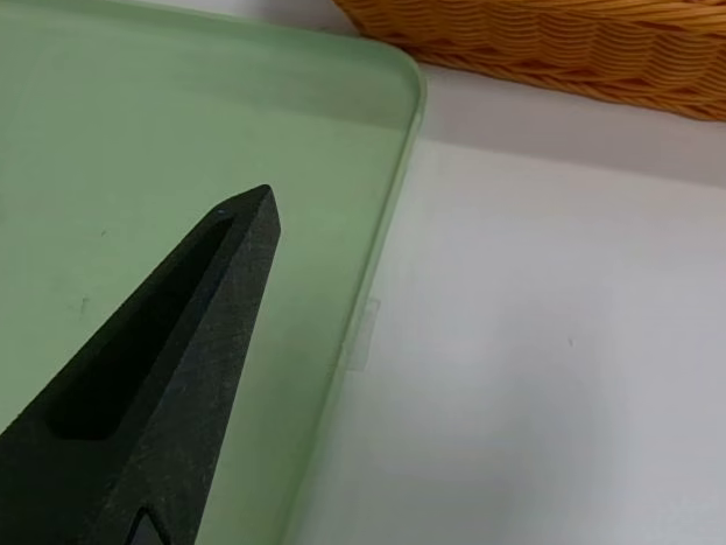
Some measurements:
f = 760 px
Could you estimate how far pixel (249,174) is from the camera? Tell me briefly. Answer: Roughly 33.9 centimeters.
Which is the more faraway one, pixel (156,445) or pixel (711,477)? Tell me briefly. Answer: The farther one is pixel (711,477).
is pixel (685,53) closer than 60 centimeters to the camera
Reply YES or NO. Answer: YES.
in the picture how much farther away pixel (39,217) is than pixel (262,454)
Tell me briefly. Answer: Around 6.2 centimeters deeper.
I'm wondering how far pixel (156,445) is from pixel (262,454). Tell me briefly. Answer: Somewhere around 20.5 centimeters.
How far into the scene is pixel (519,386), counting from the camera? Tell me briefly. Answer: Maybe 28.0 centimeters.
